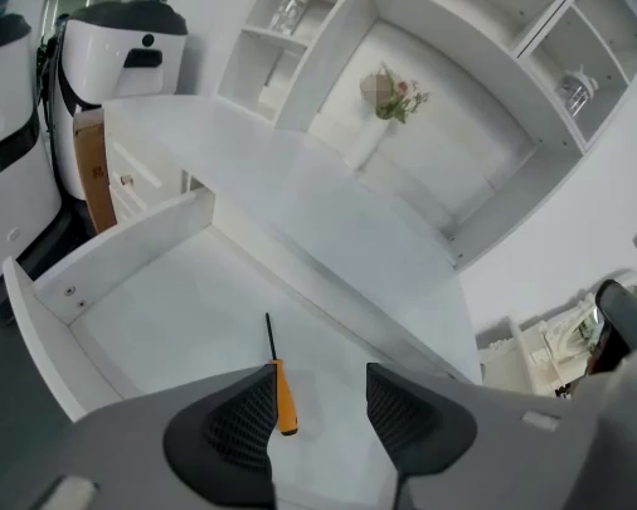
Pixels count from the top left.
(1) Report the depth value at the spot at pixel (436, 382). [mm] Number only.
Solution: 58
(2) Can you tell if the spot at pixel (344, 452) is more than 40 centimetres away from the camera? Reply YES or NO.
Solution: NO
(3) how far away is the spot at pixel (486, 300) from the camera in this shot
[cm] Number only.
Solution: 49.5
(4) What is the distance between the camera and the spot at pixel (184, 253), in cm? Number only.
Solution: 28.8
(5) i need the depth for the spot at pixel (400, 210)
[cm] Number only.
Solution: 55.5
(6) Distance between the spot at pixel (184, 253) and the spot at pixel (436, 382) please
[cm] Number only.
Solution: 36.5
